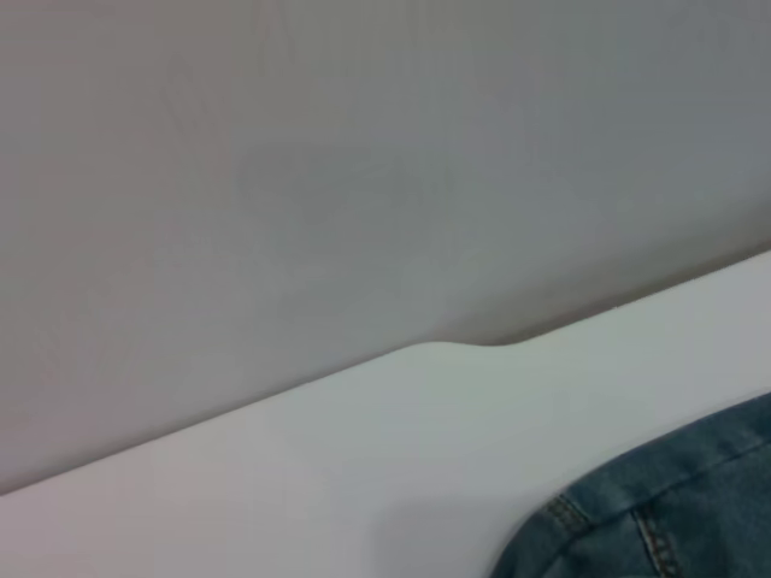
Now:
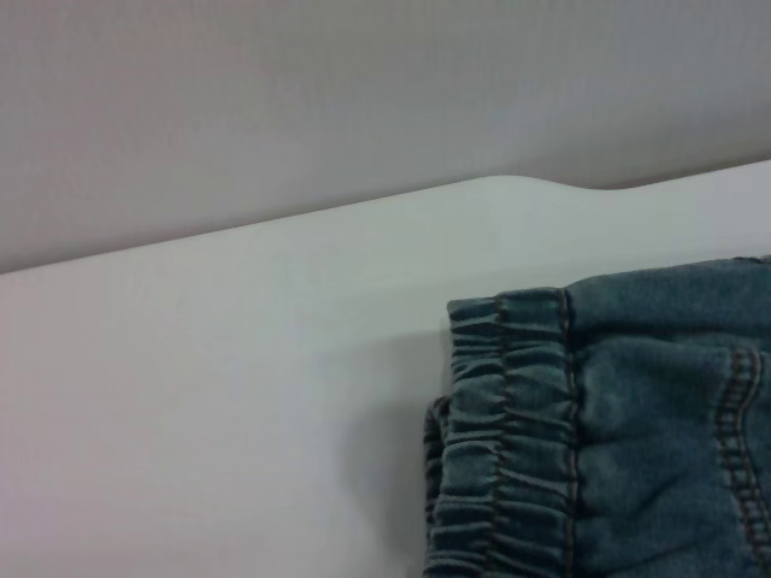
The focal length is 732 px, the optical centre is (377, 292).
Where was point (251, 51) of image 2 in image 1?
[205, 302]
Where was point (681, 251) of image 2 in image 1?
[565, 393]
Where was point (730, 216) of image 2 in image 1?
[601, 358]
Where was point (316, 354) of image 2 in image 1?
[286, 524]
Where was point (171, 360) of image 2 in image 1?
[169, 546]
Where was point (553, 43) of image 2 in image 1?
[435, 255]
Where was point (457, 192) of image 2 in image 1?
[386, 364]
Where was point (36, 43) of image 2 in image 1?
[42, 327]
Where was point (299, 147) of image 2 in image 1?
[253, 355]
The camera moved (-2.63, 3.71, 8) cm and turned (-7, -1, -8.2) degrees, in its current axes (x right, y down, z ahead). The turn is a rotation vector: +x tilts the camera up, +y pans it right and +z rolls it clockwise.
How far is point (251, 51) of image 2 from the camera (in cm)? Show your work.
Same point in image 1: (205, 302)
Lens distortion: small
Corrected for the turn = (205, 302) rotated by (7, 1, 8.2) degrees = (224, 189)
Parallax in y = 189 − 51 = 138 px
Pixels from centre = 189 − 292 = -103 px
Depth = (focal length × move down − pixels from centre × move ahead) / parallax = (732 × 3.71 − (-103) × 8) / 138 = (2715.72 − (-824)) / 138 = 3539.72 / 138 = 25.7 cm
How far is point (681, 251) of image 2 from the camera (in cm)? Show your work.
Same point in image 1: (565, 393)
Lens distortion: small
Corrected for the turn = (565, 393) rotated by (7, 1, 8.2) degrees = (567, 330)
Parallax in x = 567 − 681 = -114 px
Pixels from centre = 567 − 377 = 190 px
Depth = (focal length × move right − pixels from centre × move ahead) / parallax = (732 × (-2.63) − 190 × 8) / (-114) = (-1925.16 − 1520) / (-114) = -3445.16 / (-114) = 30.2 cm
